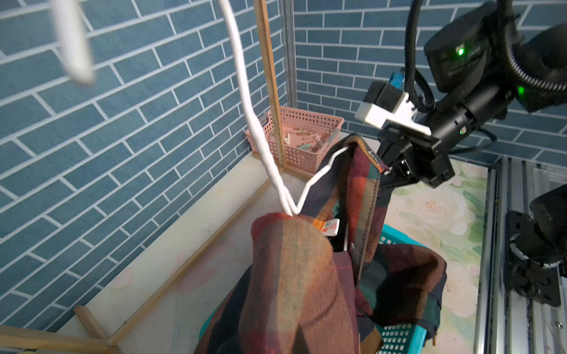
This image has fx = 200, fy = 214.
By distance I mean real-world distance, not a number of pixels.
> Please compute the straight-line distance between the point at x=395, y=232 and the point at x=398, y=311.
I get 12.3 centimetres.
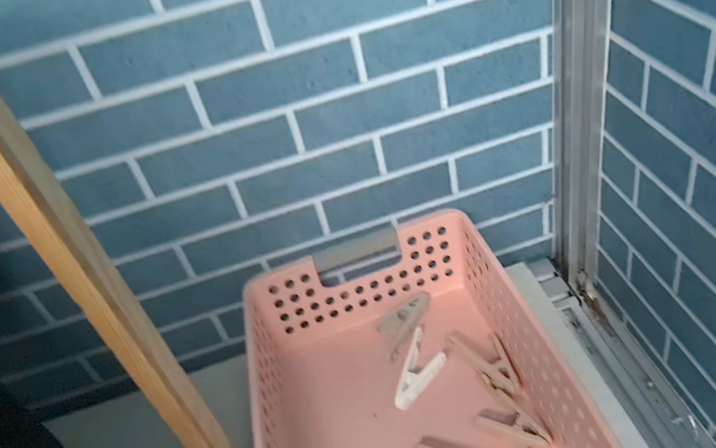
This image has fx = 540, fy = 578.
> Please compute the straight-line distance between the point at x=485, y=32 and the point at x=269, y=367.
I get 30.9 centimetres.
